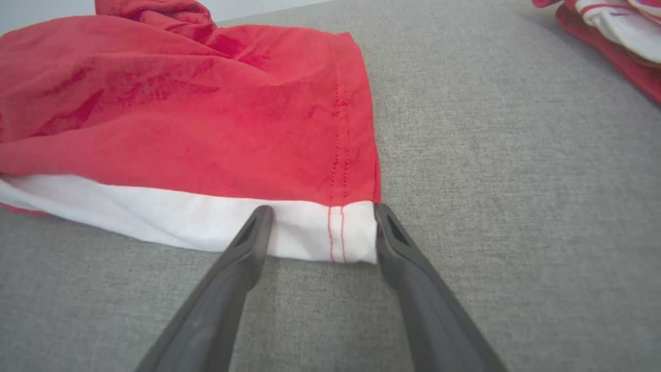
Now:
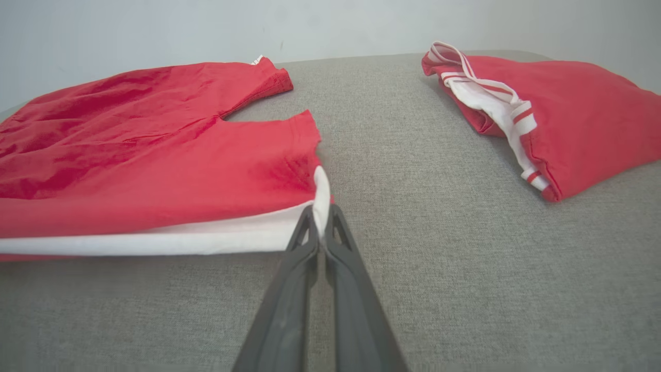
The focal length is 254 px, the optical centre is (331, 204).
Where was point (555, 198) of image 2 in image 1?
out of view
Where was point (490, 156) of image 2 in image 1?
out of view
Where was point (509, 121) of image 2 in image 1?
out of view
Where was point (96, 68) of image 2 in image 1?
hidden
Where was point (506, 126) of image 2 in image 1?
out of view
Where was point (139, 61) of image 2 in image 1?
hidden
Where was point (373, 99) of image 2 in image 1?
[457, 49]
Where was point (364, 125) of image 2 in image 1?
[456, 95]
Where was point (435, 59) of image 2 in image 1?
out of view
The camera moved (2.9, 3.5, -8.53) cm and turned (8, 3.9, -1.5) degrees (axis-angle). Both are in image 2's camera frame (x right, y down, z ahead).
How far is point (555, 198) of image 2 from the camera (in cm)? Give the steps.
In image 1: out of view, so can't triangulate
Depth by eye ≈ 15.6 cm
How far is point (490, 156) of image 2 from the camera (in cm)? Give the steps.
In image 1: out of view, so can't triangulate
Depth by eye ≈ 19.4 cm
